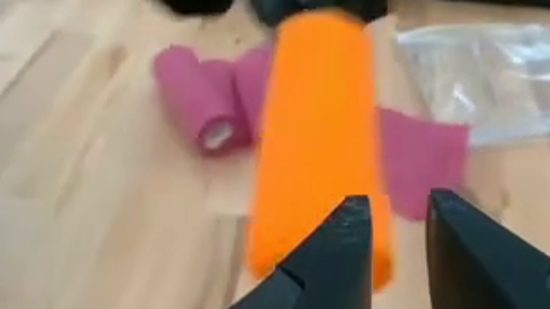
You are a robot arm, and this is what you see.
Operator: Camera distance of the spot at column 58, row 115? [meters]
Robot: 0.473
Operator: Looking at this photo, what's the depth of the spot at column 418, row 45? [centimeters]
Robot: 54.0
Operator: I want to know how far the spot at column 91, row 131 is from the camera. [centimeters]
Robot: 45.9
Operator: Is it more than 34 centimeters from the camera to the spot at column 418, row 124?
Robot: yes
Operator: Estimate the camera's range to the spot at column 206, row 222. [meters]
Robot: 0.393
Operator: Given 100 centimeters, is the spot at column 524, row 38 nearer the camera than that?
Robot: yes
